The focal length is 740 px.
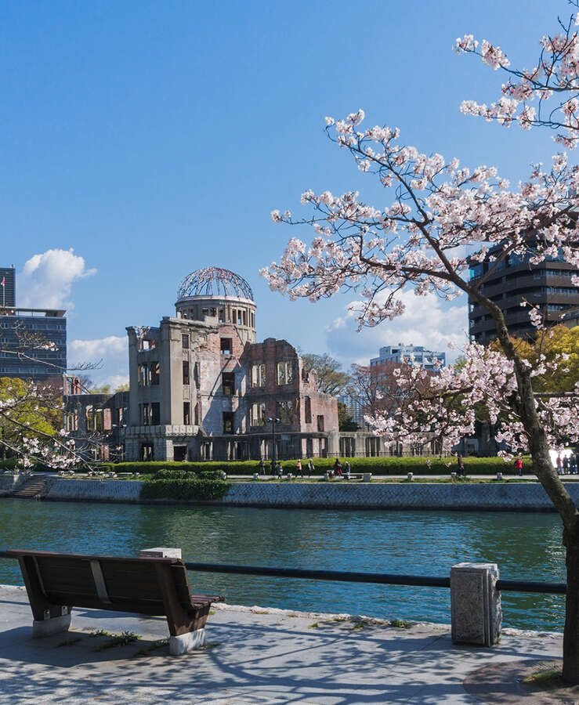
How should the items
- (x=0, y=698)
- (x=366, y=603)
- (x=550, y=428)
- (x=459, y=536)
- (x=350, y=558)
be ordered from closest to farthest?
1. (x=0, y=698)
2. (x=550, y=428)
3. (x=366, y=603)
4. (x=350, y=558)
5. (x=459, y=536)

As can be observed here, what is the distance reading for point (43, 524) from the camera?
38469 millimetres

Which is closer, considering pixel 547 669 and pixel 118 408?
pixel 547 669

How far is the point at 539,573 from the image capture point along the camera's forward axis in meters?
21.2

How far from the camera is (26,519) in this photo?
1617 inches

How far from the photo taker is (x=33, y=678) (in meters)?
7.21

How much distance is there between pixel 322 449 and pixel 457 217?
6035 centimetres

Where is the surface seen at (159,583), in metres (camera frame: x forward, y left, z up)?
(7.76, 1.36, -2.42)

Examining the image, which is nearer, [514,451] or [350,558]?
[514,451]

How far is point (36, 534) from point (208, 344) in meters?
41.9

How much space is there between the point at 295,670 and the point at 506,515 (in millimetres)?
31376

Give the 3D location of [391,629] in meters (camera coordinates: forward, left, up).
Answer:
(8.93, -1.23, -3.33)

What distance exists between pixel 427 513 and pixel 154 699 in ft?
109

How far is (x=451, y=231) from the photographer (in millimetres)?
9258

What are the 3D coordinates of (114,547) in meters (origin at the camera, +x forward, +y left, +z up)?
(29.44, 6.93, -7.72)

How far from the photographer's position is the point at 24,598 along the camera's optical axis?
1134 centimetres

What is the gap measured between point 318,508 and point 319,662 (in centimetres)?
3534

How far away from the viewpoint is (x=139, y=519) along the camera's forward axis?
3972 centimetres

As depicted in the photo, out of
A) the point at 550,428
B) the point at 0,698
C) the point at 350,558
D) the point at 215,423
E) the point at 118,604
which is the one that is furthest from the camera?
the point at 215,423

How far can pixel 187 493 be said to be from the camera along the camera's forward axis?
47.6m

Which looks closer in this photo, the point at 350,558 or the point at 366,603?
the point at 366,603

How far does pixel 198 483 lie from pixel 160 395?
23939 millimetres

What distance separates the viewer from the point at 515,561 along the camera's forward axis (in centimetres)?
2327
